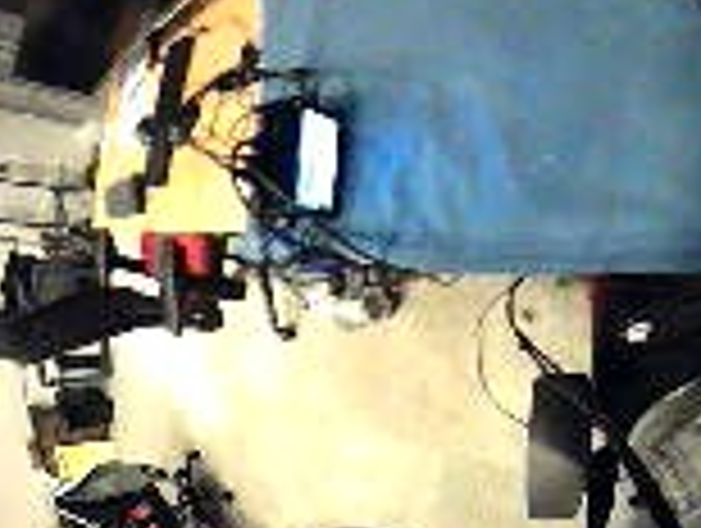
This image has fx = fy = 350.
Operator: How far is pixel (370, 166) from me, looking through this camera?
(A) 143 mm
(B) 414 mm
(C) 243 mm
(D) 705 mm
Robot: B
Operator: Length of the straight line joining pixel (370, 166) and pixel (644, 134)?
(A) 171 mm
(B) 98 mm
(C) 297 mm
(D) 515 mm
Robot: C
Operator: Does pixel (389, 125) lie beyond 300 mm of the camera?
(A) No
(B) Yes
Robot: B
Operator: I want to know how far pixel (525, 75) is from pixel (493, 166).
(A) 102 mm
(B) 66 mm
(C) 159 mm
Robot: A
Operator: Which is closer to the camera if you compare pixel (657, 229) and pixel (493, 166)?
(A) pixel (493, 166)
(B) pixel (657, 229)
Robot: B
